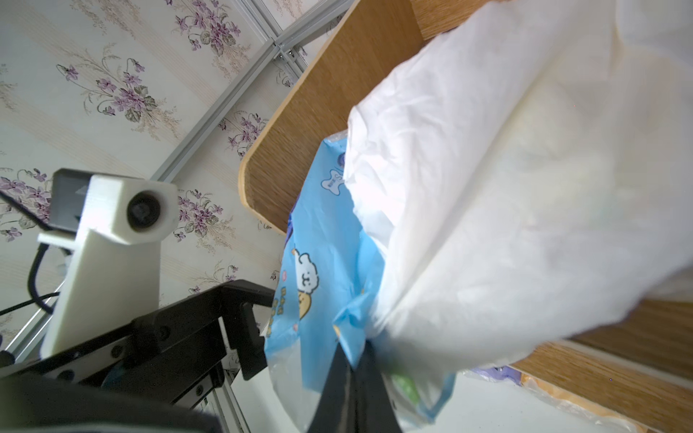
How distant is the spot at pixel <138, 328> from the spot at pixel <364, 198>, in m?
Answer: My estimate is 0.141 m.
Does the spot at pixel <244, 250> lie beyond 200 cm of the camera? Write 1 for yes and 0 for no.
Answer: 0
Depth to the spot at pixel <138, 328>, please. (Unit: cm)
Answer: Maybe 13.1 cm.
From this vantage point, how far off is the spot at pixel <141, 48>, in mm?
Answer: Depth: 461 mm.
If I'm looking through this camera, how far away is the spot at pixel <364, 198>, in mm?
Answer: 94 mm from the camera.
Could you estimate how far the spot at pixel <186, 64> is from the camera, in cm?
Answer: It's roughly 50.8 cm from the lens.
